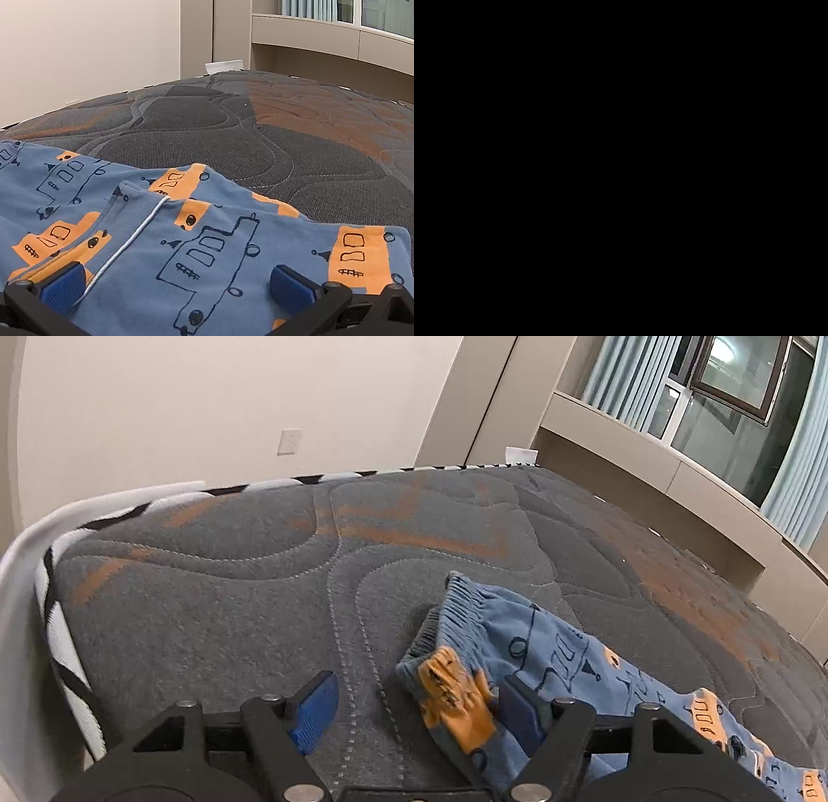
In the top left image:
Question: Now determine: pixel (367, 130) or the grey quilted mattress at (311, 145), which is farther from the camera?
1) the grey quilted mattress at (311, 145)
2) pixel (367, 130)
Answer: 2)

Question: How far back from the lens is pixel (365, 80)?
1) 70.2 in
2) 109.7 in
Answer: 1)

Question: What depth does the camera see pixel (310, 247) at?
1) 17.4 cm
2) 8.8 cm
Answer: 1)

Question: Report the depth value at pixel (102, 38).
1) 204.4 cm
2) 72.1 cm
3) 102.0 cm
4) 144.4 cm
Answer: 4)

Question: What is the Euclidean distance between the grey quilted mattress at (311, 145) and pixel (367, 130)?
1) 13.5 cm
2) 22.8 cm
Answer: 2)

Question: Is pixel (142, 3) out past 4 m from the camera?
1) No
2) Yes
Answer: 1)

